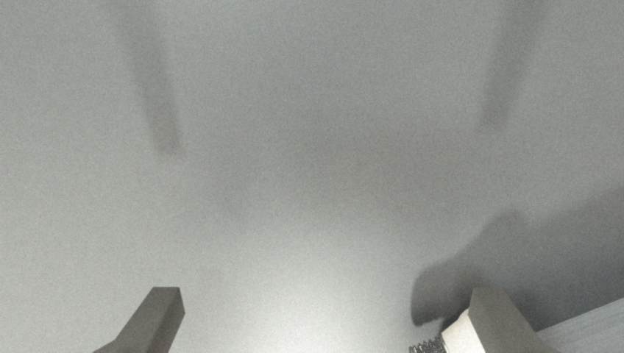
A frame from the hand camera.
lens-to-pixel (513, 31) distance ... 0.107 m
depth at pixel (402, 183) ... 0.125 m
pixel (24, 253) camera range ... 0.135 m
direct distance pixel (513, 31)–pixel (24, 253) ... 0.181 m
